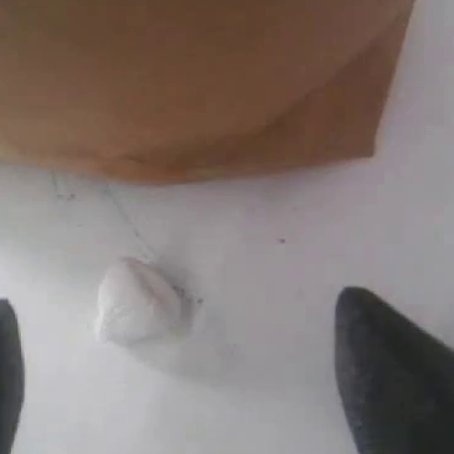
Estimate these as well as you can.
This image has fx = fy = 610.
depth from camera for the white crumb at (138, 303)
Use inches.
Estimated at 6.6 inches.
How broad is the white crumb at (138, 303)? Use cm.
Approximately 2.4 centimeters.
